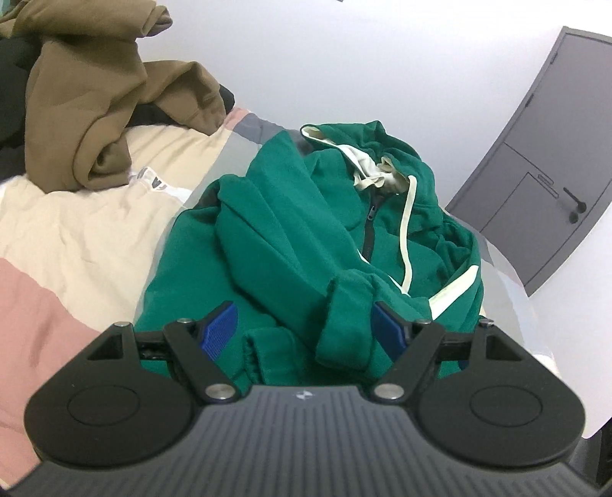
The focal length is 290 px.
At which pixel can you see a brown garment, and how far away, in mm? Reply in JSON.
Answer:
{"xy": [96, 96], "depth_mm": 283}

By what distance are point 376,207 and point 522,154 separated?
55.40 inches

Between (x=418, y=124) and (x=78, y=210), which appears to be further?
(x=418, y=124)

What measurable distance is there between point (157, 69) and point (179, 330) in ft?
1.728

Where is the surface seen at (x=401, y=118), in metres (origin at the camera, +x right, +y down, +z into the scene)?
(0.550, -0.738, 1.507)

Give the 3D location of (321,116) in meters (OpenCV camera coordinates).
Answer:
(0.078, -0.732, 1.527)

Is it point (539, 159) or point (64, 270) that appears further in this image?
point (539, 159)

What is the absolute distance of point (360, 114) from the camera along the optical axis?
1508mm

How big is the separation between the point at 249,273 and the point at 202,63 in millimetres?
1573

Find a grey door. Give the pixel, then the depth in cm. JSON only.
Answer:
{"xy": [536, 172], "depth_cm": 112.5}

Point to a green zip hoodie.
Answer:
[291, 229]

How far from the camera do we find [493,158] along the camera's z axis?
1.466 m

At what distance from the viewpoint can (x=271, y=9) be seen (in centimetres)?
111.3

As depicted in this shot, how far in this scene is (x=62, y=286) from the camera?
18.8 cm

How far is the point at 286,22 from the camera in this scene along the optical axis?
3.829 feet

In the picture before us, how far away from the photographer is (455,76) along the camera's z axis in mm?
1294

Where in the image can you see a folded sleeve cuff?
(344, 317)

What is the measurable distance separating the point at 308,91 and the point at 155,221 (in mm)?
1411

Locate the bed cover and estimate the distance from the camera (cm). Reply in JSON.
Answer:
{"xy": [77, 229], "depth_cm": 23.6}

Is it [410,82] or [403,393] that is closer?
[403,393]

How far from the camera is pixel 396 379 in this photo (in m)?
0.067

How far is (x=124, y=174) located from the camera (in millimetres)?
317
